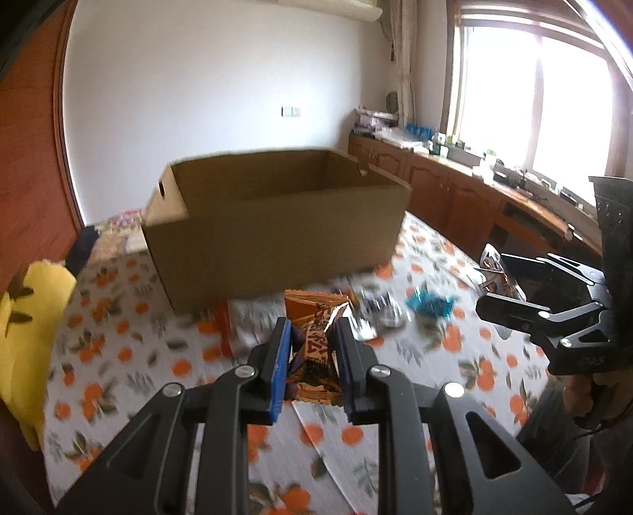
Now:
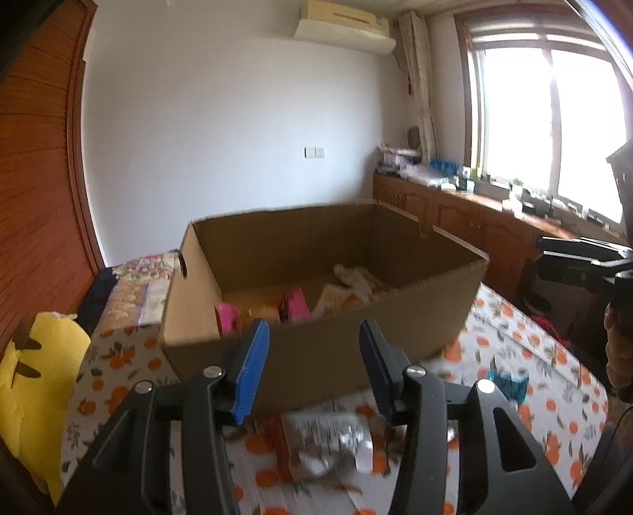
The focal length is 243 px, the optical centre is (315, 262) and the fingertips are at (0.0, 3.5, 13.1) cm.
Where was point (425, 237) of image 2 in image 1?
[364, 175]
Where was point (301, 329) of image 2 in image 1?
[247, 222]
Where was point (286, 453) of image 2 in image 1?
[228, 332]
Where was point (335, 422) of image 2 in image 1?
[268, 305]
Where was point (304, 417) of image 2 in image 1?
[244, 302]
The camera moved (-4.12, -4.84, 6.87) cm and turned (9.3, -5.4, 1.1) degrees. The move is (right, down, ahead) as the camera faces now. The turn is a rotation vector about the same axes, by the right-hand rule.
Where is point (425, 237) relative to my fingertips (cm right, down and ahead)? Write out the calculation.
Match in image 1: (364, 175)
Lens distortion: too large to triangulate
Estimated depth ≈ 30.4 cm
Right of the camera ≈ 14.9 cm
Down from the camera ≈ -3.3 cm
From the fingertips = (right, down, depth) - fingertips = (14.9, -3.3, 30.4) - (0.0, 3.5, 13.1) = (14.9, -6.8, 17.3) cm
If I closed now, would that point be between the fingertips? no
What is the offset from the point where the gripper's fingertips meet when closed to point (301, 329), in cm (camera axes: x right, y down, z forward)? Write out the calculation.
Match in image 1: (247, 222)
Lens distortion: too large to triangulate
Estimated depth ≈ 14.1 cm
Right of the camera = (x - centre x) · depth / focal length = (301 - 315) · 14.1 / 243 = -0.8 cm
Down from the camera = (y - centre y) · depth / focal length = (329 - 262) · 14.1 / 243 = 3.9 cm
From the fingertips = (right, down, depth) - fingertips = (-0.8, 3.9, 14.1) - (0.0, 3.5, 13.1) = (-0.8, 0.4, 1.0) cm
If I closed now, would that point be between the fingertips? maybe
